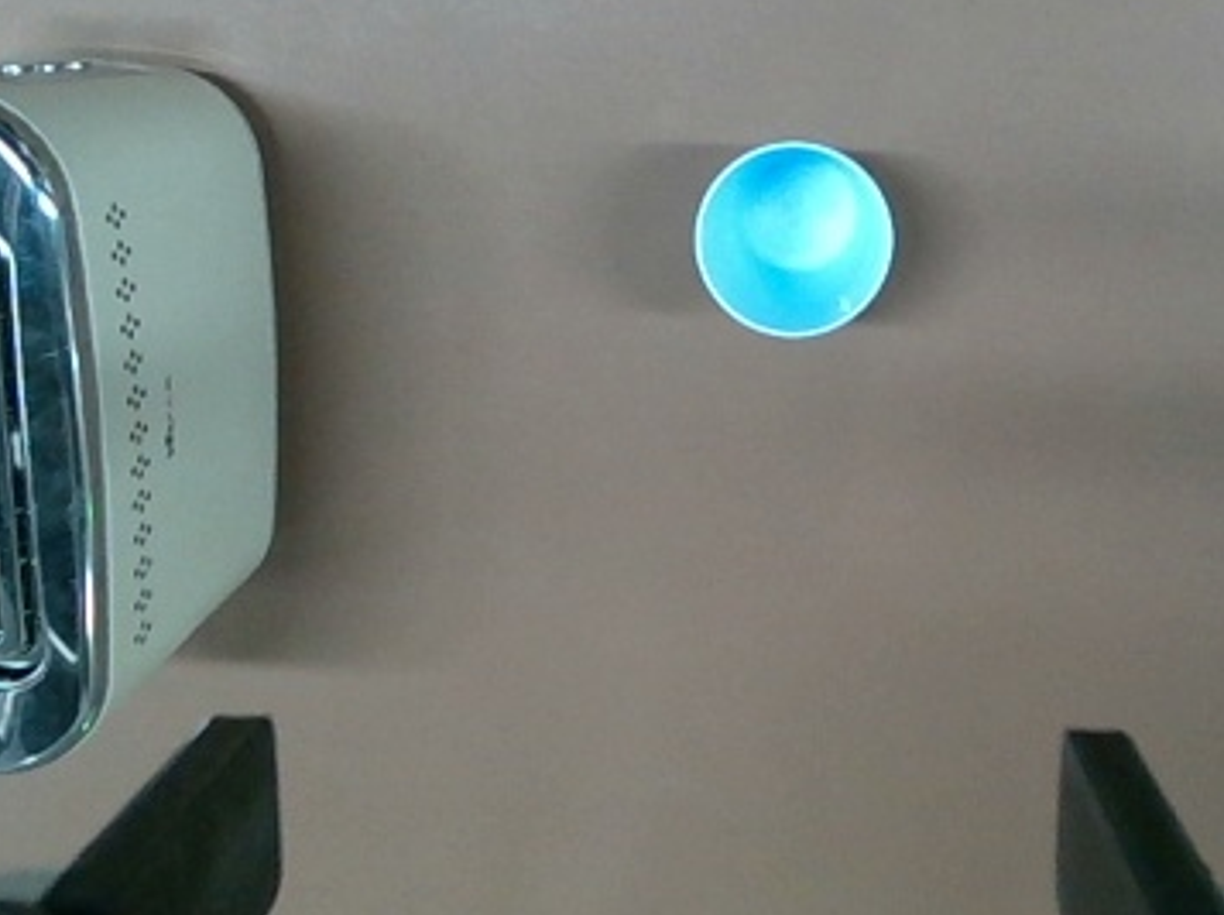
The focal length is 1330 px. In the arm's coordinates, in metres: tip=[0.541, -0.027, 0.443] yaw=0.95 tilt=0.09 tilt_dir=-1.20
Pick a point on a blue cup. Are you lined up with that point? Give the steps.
Blue cup: at (793, 224)
Spot straight below the gripper: (780, 280)
Gap right in the image ≈ 0.005 m
Gap up in the image ≈ 0.023 m
Image right, in the arm's axes = (cos(yaw), sin(yaw)) = (cos(0.95), sin(0.95)) = (0.582, 0.813)
Image up, in the arm's axes = (-sin(yaw), cos(yaw)) = (-0.813, 0.582)
Move = gap right × image right + gap up × image up = 0.005 × (0.582, 0.813) + 0.023 × (-0.813, 0.582) = (-0.016, 0.017) m
New position = tip + move = (0.541, -0.027) + (-0.016, 0.017) = (0.525, -0.010) m
Length of the move = √((-0.016)² + 0.017²) = 0.023 m
Lined up (within 0.02 m)? 0.023 ≥ 0.02, so no
